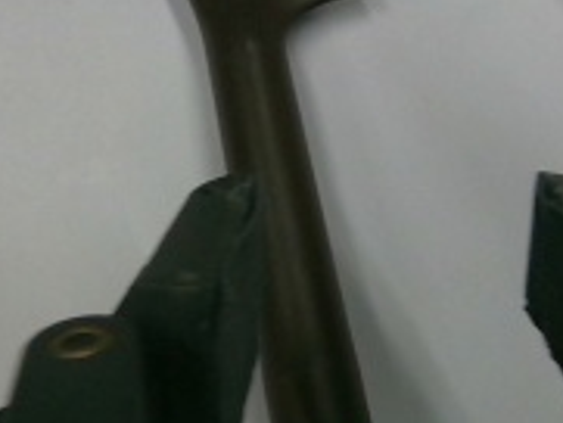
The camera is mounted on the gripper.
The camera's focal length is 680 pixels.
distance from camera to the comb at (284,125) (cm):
14.8
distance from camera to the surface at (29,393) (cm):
6.3
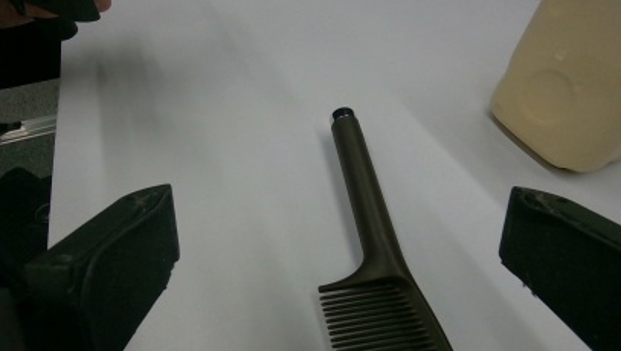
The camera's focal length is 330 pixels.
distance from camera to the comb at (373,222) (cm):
17.4
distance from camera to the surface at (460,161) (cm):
22.1
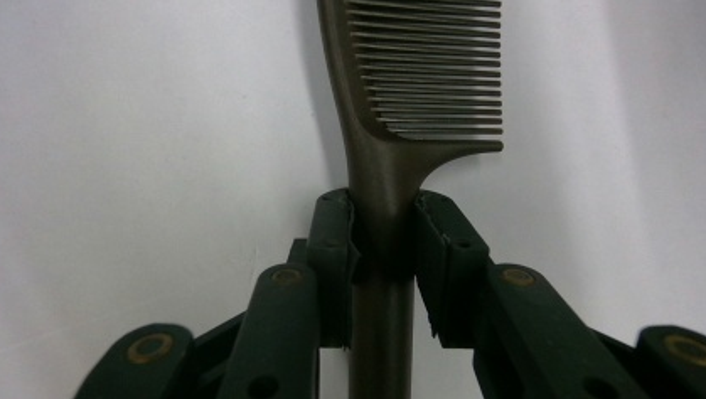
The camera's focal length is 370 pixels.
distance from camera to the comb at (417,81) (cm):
8.5
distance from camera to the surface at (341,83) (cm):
8.3
